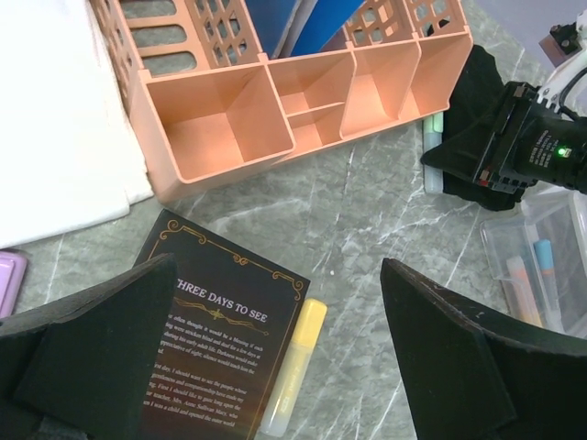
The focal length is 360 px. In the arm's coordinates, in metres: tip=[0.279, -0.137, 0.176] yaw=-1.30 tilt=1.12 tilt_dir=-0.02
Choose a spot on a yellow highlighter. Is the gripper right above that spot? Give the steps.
Yellow highlighter: at (304, 338)
Where the gripper would land: (186, 270)
Error right in the picture ≈ 0.106 m
Error up in the picture ≈ -0.056 m
Picture right, in the arm's axes = (cos(yaw), sin(yaw)) = (cos(-1.30), sin(-1.30)) = (0.267, -0.964)
Picture up, in the arm's axes = (-sin(yaw), cos(yaw)) = (0.964, 0.267)
Move = error right · picture right + error up · picture up = 0.106 · (0.267, -0.964) + (-0.056) · (0.964, 0.267) = (-0.026, -0.117) m
Goal = tip + move = (0.279, -0.137) + (-0.026, -0.117) = (0.253, -0.254) m
Distance to move = √((-0.026)² + (-0.117)²) = 0.120 m
Lined up (within 0.02 m)? 0.120 ≥ 0.02, so no
